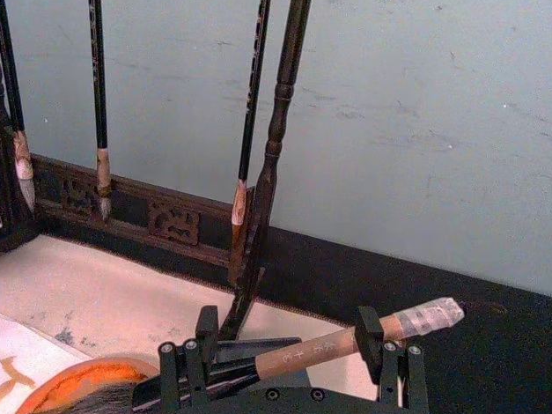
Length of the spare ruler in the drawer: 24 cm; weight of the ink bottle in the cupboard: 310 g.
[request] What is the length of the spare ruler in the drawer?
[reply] The spare ruler in the drawer is 24 cm long.
[request] Please tell me the depth of the brush seen at <318, 348> as seen from the camera.
[reply] ~0.171 meters
[request] Seen from the camera, which is farther off, the surface at <133, 94> or the surface at <141, 200>?
[reply] The surface at <133, 94>
[request] the depth at the surface at <60, 302>?
[reply] ~0.301 meters
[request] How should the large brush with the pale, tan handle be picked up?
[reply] Grasp it gently around its handle and keep clear of the dark bristles.
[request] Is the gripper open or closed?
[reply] Open
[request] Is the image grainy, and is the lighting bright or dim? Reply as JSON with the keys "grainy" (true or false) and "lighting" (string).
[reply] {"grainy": true, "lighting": "dim"}
